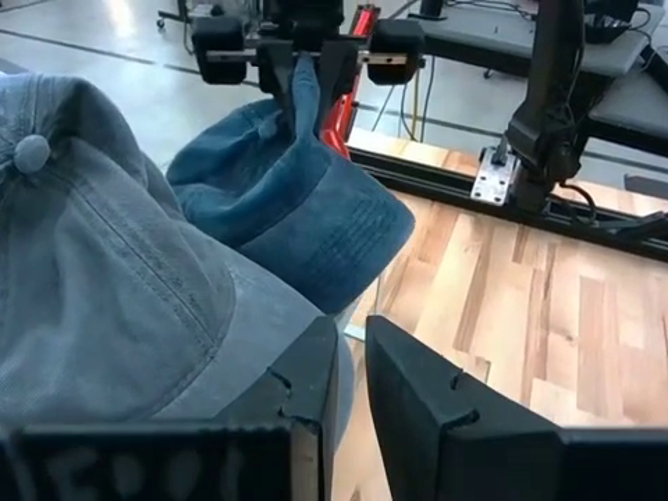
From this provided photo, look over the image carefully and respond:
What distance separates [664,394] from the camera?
504mm

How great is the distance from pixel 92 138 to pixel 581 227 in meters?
0.682

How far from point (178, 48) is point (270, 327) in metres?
3.842

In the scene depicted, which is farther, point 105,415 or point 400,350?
point 105,415

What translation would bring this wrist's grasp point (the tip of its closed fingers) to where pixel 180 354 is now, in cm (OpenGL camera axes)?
(-7.5, -2.8, -9.3)

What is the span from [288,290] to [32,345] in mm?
148

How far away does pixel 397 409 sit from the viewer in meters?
0.079

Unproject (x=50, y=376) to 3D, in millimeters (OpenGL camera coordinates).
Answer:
(-113, -50, -173)

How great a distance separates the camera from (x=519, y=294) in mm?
605

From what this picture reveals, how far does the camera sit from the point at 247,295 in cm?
25.4

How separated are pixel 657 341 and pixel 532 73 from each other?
14.45 inches

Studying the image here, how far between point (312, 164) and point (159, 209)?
0.123 m

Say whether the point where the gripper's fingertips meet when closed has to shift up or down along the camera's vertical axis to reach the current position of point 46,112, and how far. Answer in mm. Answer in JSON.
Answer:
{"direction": "up", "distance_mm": 77}

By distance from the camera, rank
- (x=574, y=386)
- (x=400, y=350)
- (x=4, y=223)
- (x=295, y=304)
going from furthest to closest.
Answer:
(x=574, y=386) > (x=295, y=304) > (x=4, y=223) > (x=400, y=350)

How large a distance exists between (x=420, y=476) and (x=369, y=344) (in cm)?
3.1

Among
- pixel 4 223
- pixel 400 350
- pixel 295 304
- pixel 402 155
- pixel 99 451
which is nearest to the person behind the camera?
pixel 99 451

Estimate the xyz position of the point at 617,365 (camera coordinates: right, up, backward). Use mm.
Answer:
(326, -133, -531)

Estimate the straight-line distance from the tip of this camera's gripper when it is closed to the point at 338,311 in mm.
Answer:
218

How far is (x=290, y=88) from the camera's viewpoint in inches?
13.77

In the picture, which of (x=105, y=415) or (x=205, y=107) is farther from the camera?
(x=205, y=107)

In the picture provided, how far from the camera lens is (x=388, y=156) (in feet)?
2.663

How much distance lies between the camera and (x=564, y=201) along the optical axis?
724mm

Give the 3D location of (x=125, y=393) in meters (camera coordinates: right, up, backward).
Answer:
(-0.090, -0.062, -0.189)

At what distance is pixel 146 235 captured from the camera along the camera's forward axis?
20.2cm

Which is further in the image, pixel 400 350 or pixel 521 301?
pixel 521 301

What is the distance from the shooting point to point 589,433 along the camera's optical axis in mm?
36

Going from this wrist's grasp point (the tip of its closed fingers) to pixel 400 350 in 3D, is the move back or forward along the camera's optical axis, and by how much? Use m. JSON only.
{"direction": "back", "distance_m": 0.025}
